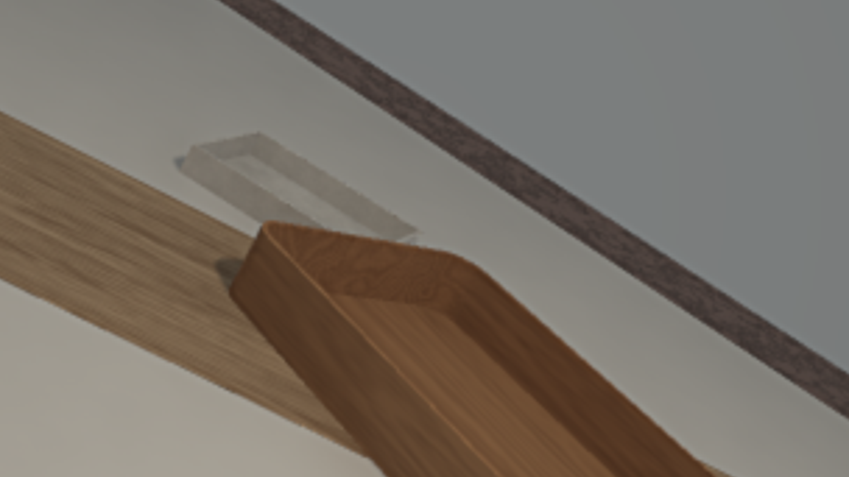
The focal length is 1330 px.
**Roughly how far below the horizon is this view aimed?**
Approximately 16°.

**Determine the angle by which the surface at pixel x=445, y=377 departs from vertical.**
Approximately 90°.

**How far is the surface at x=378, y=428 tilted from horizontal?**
Approximately 90°.

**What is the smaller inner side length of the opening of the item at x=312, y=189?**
Approximately 0.114 meters.

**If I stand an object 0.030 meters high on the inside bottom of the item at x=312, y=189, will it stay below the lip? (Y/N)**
N.

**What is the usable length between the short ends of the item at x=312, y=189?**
Approximately 0.151 meters.

